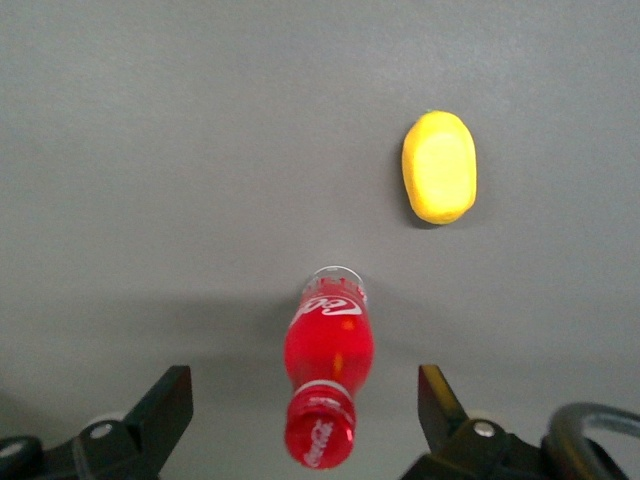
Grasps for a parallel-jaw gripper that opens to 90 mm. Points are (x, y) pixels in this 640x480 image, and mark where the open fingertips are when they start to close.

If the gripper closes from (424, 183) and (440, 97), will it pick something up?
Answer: No

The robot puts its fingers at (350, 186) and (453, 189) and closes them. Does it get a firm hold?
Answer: No

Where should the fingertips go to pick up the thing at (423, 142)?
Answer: [[387, 171], [479, 166]]

